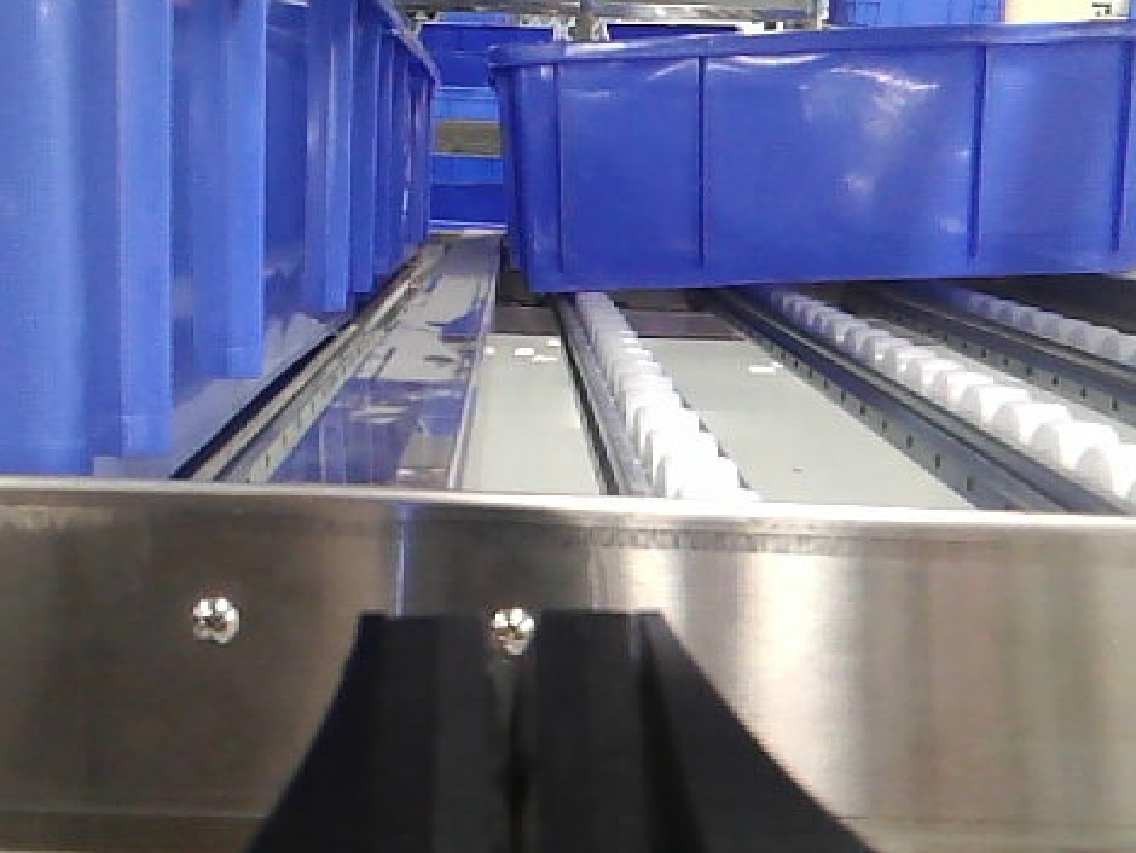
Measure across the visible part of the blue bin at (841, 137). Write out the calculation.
Real size ≈ 16.9 cm
Endpoints: (838, 33), (847, 279)
Size in the image = √((847 - 838)² + (279 - 33)²) = 246 px
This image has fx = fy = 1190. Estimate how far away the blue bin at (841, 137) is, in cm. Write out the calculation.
Distance from the camera = focal length · real size / size in the image = 1190 · 16.9 / 246 = 81.8 cm
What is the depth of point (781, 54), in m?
0.81
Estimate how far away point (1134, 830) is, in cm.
23.2
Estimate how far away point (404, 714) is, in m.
0.09
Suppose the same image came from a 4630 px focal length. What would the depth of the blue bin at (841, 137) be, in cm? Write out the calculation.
Distance from the camera = focal length · real size / size in the image = 4630 · 16.9 / 246 = 318.1 cm
